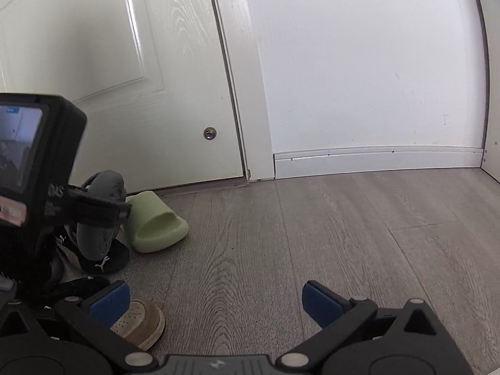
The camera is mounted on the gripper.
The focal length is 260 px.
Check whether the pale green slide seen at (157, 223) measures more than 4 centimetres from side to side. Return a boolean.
true
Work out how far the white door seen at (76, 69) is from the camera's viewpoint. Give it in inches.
approx. 19.8 inches
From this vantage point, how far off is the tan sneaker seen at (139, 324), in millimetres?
approx. 293 millimetres
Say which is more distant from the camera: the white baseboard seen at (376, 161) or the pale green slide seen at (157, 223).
the white baseboard
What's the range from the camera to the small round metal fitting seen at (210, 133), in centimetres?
approx. 59.1 centimetres
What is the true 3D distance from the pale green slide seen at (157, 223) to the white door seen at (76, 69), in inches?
approx. 17.5 inches
